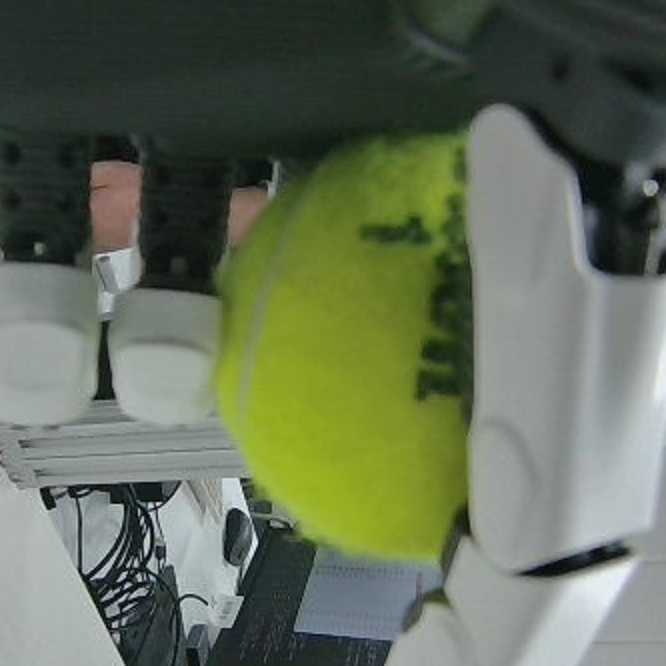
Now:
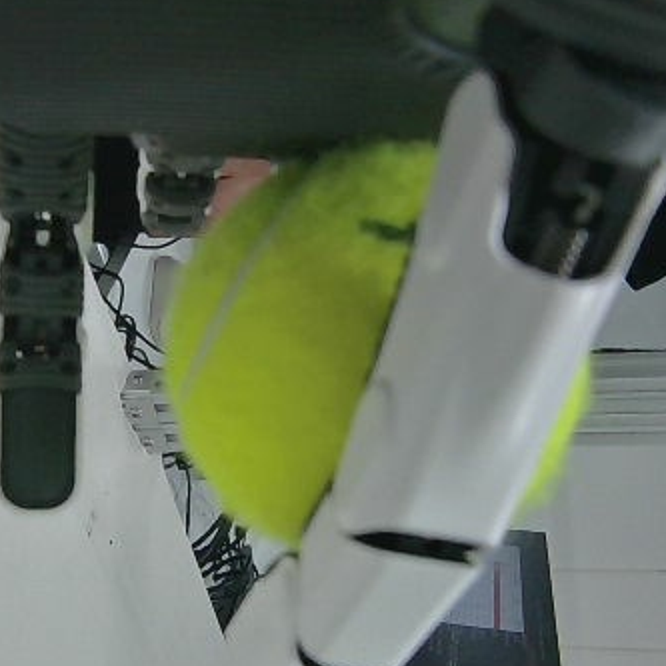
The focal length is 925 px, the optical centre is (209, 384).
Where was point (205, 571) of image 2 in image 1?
[102, 601]
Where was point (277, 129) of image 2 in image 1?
on the gripper
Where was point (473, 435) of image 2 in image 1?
moved
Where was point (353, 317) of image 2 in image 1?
moved
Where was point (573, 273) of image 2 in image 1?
on the gripper
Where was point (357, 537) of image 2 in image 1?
on the gripper
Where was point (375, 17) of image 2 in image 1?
on the gripper
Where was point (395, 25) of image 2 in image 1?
on the gripper
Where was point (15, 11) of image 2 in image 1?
on the gripper
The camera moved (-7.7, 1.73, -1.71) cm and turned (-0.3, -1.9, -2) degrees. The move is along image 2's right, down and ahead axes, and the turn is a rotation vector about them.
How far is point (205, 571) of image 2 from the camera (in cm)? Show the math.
In image 1: (102, 601)
Lens distortion: small
Corrected for the turn = (102, 601) rotated by (0.3, 1.9, 2) degrees = (126, 592)
Disparity in x = 126 - 205 = -79 px
Pixels from centre = 126 - 209 = -83 px
Depth = (focal length * move right - pixels from centre * move ahead) / disparity = (925 * (-7.7) - (-83) * (-1.71)) / (-79) = (-7122.5 - 141.93) / (-79) = -7264.43 / (-79) = 92.0 cm
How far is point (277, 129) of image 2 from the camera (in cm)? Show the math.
In image 1: it moves with the camera, so can't triangulate
Estimated depth: about 10.0 cm
